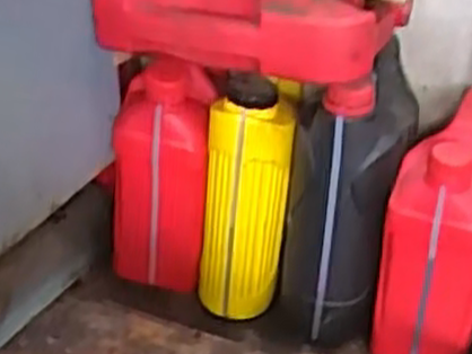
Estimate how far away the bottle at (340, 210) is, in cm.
105.9
